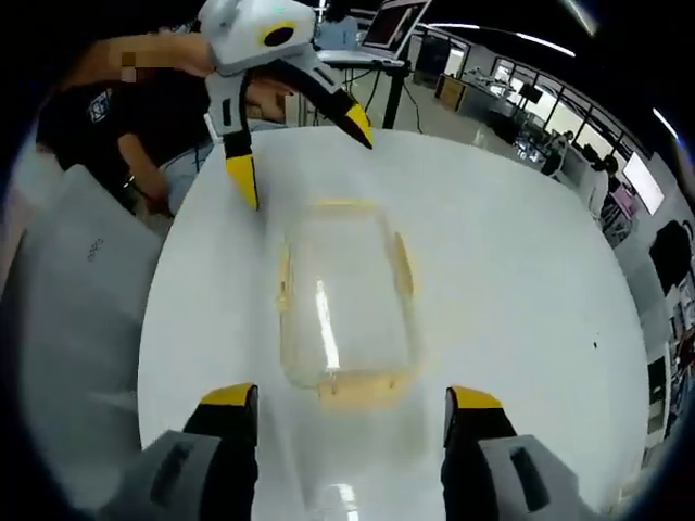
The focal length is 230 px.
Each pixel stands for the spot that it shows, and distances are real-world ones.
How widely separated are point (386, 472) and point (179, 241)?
0.978ft

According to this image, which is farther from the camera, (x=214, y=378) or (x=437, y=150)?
(x=437, y=150)

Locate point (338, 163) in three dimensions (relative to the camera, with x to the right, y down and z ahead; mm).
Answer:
(-16, -167, 300)

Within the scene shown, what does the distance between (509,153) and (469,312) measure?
386.8cm

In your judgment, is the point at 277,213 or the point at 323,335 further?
the point at 277,213

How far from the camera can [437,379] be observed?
0.535 feet

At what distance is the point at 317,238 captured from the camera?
0.222 meters

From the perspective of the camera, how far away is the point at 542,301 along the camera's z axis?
217 mm

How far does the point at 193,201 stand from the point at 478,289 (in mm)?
360

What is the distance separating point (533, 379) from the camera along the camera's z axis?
0.164 metres

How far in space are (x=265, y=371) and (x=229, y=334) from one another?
43 millimetres

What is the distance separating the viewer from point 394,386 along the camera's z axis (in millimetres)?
158

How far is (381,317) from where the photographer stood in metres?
0.186

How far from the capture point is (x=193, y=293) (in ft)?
0.580

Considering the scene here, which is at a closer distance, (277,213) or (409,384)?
(409,384)

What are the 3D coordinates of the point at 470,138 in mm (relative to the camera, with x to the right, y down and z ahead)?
(1682, -1947, 2402)

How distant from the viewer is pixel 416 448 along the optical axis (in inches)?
5.22

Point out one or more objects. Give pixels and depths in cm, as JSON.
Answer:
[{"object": "stand", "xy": [394, 98], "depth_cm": 53.9}]
